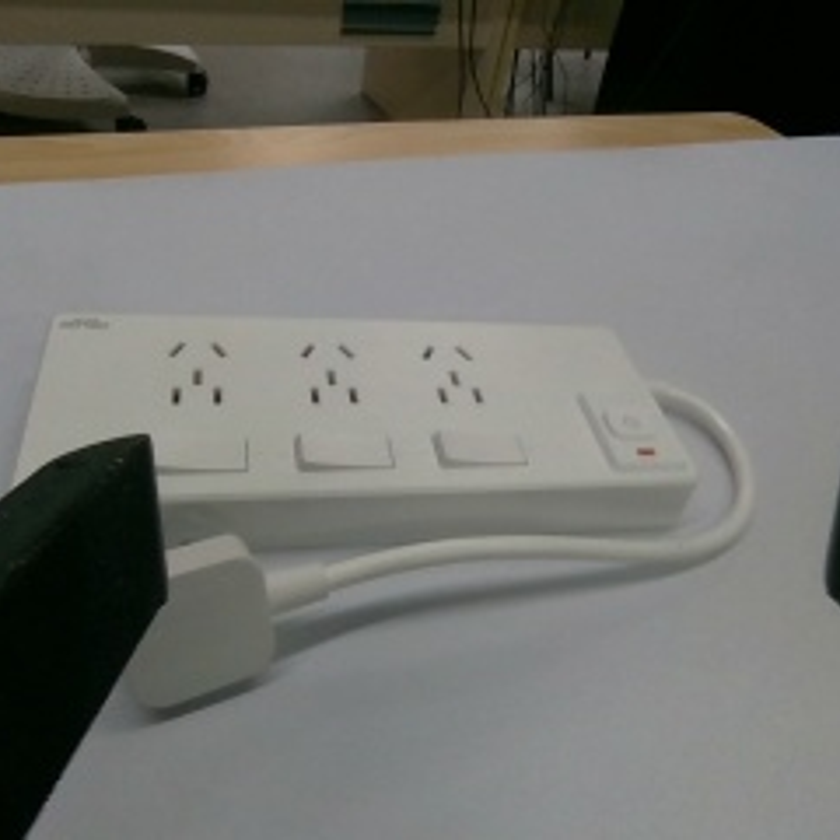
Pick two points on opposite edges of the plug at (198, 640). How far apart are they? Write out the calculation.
Real size ≈ 3.7 cm
Edges: (176, 551), (211, 690)
Apparent size = sqrt((211 - 176)^2 + (690 - 551)^2) = 143 px
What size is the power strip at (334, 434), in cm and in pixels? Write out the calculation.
Real size ≈ 21.0 cm
Edges: (27, 428), (678, 441)
Apparent size = sqrt((678 - 27)^2 + (441 - 428)^2) = 651 px
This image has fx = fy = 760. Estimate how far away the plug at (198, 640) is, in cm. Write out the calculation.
Depth = focal length * real size / apparent size = 760 * 3.7 / 143 = 19.7 cm
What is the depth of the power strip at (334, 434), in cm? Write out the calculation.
Depth = focal length * real size / apparent size = 760 * 21.0 / 651 = 24.5 cm
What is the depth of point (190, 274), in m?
0.331
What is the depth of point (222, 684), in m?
0.193
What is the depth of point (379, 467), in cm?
23.3
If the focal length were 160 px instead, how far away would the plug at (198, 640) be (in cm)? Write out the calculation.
Depth = focal length * real size / apparent size = 160 * 3.7 / 143 = 4.1 cm
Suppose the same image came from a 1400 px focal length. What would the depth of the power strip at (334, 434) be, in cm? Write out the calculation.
Depth = focal length * real size / apparent size = 1400 * 21.0 / 651 = 45.2 cm
